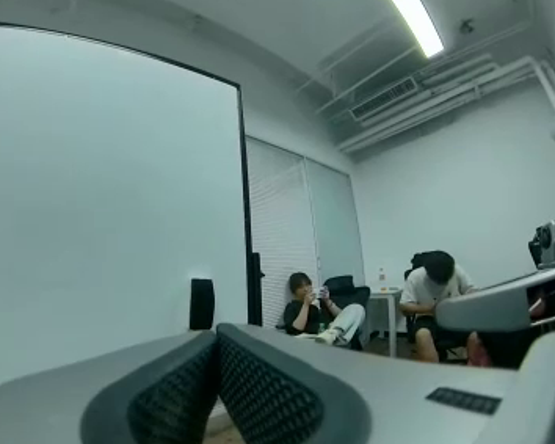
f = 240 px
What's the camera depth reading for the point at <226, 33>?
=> about 207 centimeters
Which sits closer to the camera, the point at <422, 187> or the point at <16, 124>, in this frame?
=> the point at <16, 124>
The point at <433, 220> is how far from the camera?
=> about 310 centimeters
